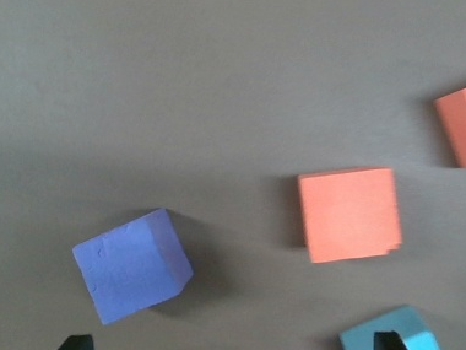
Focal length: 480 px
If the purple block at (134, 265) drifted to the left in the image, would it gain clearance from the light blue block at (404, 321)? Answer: yes
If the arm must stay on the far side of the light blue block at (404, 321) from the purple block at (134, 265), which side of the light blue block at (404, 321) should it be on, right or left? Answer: right
